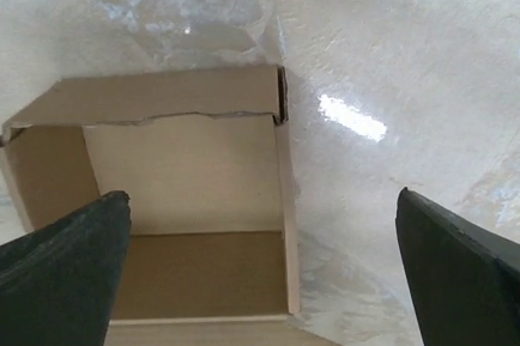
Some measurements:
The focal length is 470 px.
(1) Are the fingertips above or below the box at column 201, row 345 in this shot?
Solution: above
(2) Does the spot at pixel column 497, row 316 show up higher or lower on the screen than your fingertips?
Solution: lower
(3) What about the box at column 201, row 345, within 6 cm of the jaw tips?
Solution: nope
